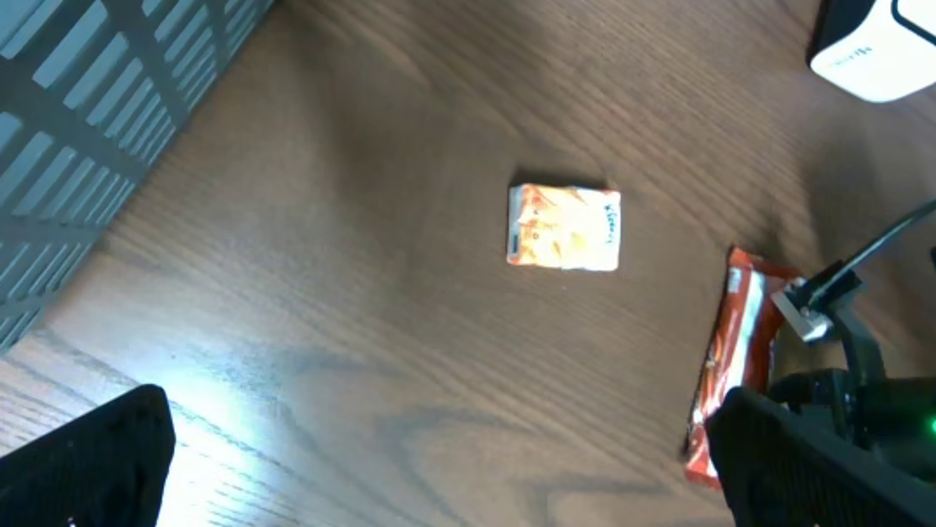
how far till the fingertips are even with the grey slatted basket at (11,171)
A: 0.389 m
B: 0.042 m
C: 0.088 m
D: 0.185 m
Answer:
C
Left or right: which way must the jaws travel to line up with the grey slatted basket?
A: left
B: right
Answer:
A
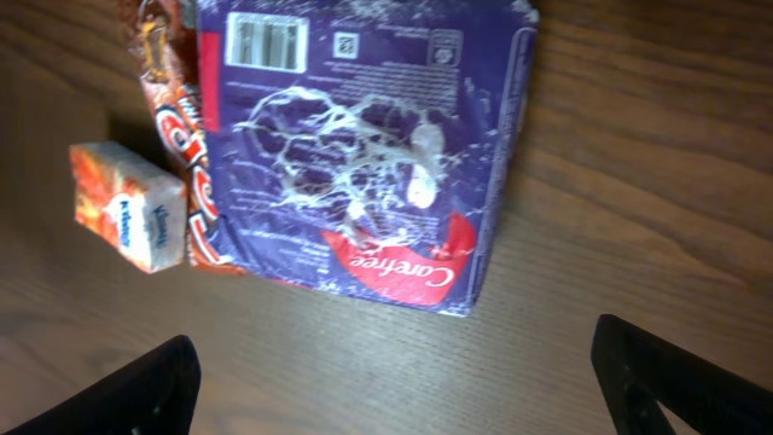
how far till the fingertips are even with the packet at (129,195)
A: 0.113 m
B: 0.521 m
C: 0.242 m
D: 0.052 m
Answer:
A
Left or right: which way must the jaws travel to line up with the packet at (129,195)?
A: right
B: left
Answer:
B
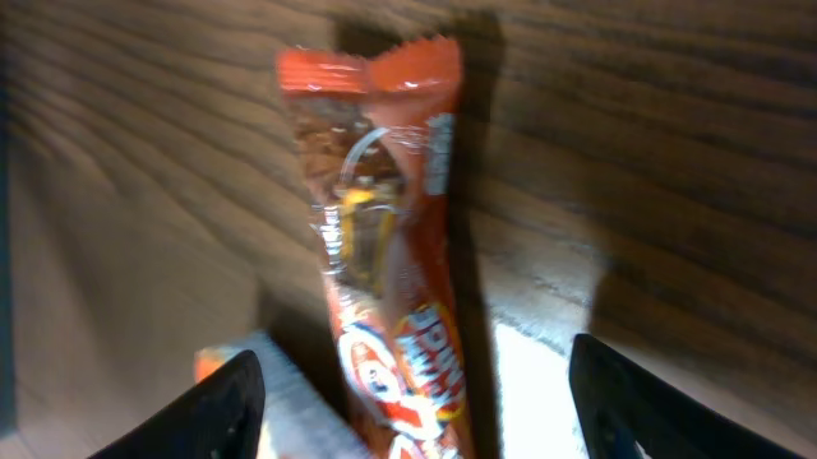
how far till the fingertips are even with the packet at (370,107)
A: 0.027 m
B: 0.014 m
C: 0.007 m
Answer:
A
